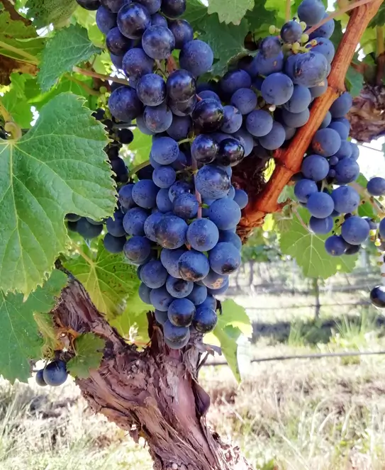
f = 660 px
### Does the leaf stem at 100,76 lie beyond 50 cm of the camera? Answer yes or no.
No

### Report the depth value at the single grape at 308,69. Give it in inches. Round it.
11 in

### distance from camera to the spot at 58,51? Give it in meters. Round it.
0.29 m

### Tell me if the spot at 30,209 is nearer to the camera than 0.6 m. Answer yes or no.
Yes

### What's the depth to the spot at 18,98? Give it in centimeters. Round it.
43 cm

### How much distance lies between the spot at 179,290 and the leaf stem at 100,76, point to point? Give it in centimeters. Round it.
11 cm

